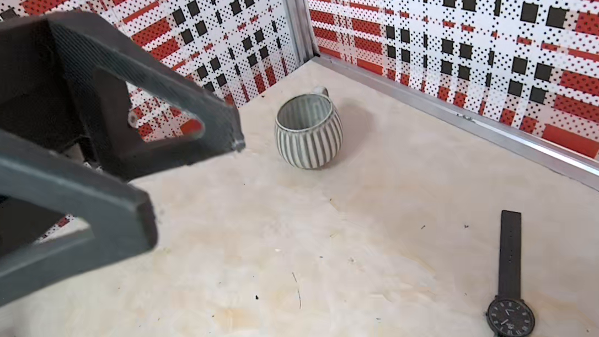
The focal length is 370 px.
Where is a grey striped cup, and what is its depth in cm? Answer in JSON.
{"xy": [308, 131], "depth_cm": 50.8}
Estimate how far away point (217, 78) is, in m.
0.760
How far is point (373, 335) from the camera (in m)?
0.393
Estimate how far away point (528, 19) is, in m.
0.454
